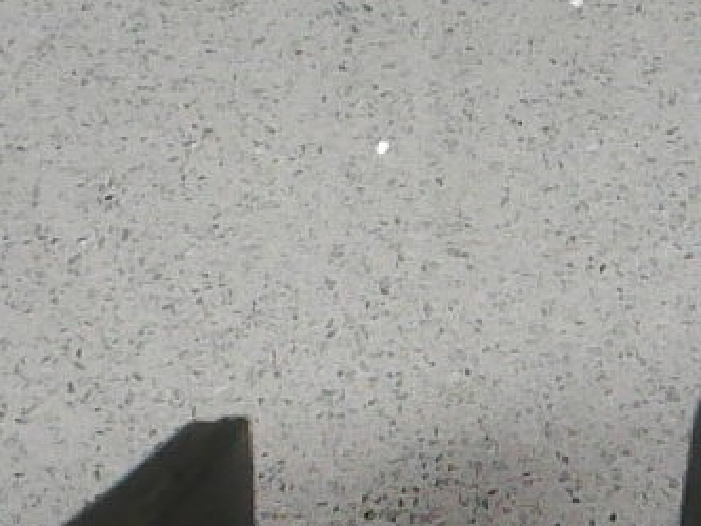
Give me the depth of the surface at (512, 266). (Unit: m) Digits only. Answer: 0.293
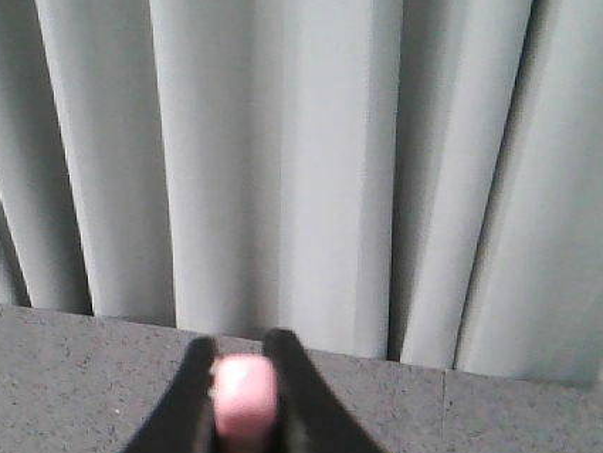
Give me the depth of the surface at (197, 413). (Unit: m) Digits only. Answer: 0.086
